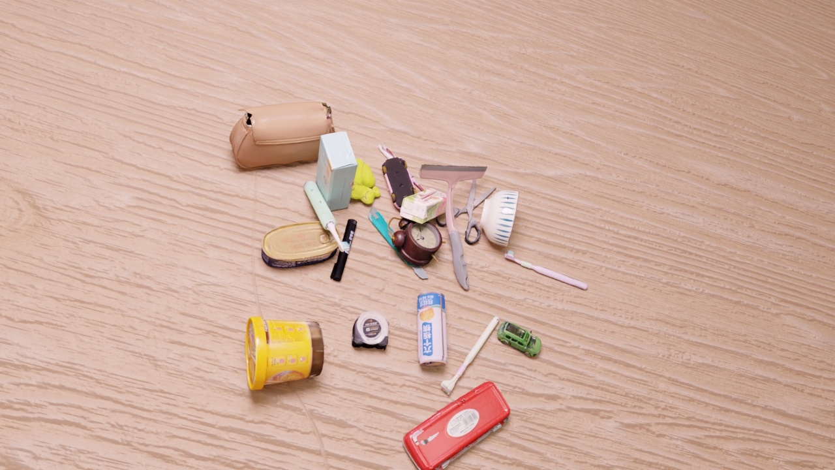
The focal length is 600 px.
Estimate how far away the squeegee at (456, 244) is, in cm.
119.8
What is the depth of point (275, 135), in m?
1.122
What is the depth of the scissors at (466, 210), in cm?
128.0
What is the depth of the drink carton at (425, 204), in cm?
119.8
